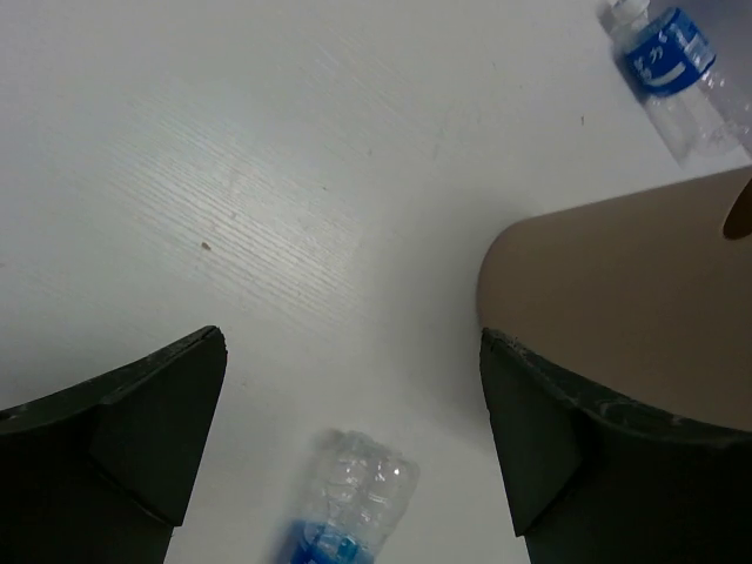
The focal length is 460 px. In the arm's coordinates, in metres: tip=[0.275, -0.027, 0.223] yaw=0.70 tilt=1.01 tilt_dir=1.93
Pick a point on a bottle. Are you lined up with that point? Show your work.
Bottle: pixel (361, 488)
Going straight down, the gripper lands at: (227, 319)
Error right in the image ≈ 0.111 m
Error up in the image ≈ -0.142 m
Image right, in the arm's axes = (cos(yaw), sin(yaw)) = (cos(0.70), sin(0.70)) = (0.765, 0.644)
Image up, in the arm's axes = (-sin(yaw), cos(yaw)) = (-0.644, 0.765)
Move = error right × image right + error up × image up = 0.111 × (0.765, 0.644) + (-0.142) × (-0.644, 0.765) = (0.176, -0.037) m
Goal = tip + move = (0.275, -0.027) + (0.176, -0.037) = (0.451, -0.064) m
Distance to move = √(0.176² + (-0.037)²) = 0.180 m
Lined up (within 0.02 m)? 0.180 ≥ 0.02, so no
